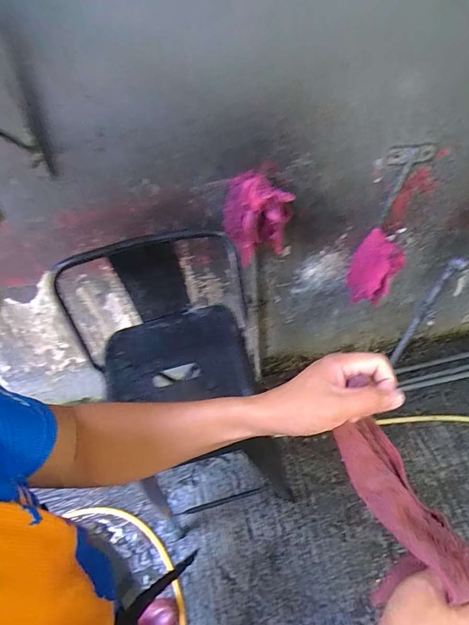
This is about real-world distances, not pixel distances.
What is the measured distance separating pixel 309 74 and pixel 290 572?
137.5 cm

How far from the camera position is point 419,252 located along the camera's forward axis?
3.444 ft

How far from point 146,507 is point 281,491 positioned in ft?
1.579

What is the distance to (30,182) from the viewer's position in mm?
680

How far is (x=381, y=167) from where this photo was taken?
2.642 ft

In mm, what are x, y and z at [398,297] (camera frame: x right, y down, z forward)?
(553, -49, 1204)

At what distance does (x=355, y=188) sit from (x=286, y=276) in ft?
0.986

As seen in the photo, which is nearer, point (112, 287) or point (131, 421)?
point (131, 421)

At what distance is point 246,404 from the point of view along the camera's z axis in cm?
35.3

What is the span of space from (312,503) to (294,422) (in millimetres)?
1102

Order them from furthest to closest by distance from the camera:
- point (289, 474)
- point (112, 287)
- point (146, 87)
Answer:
point (289, 474), point (112, 287), point (146, 87)

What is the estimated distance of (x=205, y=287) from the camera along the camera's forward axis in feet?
3.312

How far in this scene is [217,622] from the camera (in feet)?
3.609

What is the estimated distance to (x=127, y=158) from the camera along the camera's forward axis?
695 mm

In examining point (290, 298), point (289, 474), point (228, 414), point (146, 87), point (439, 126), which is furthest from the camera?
point (289, 474)

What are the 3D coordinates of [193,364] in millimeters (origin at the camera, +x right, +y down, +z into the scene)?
(-86, 109, 753)

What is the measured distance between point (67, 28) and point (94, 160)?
20.4 centimetres

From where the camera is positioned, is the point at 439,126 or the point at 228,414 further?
the point at 439,126

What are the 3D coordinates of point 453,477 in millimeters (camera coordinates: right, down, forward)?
(793, 596, 1293)

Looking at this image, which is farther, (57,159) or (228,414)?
(57,159)

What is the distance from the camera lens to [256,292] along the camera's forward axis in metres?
1.064

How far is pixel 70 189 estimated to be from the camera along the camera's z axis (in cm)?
70.9

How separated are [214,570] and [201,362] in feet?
2.783
